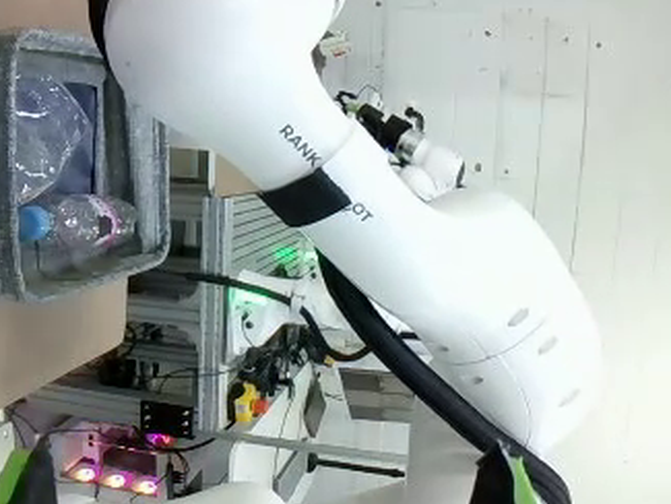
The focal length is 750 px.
Input: Let me know the depth of the point at (655, 319). Answer in metres.
Output: 3.24 m
Input: Let me know the depth of the point at (248, 352). Answer in metres.
Output: 1.94 m
Input: Let me know the depth of the point at (620, 131). Answer in metres.
Output: 3.23 m
